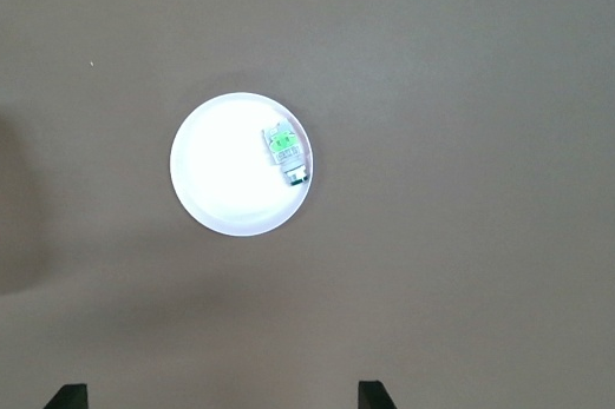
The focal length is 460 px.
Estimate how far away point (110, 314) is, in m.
0.647
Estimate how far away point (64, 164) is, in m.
0.612
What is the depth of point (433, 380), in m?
0.648
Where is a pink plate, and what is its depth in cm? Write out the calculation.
Pixel: (223, 176)
Endpoints: (190, 113), (292, 215)
Size in the image = sqrt((292 - 190)^2 + (215 - 113)^2) = 144 px
Real size ≈ 18.5 cm
Depth = focal length * real size / size in the image = 460 * 18.5 / 144 = 59.1 cm
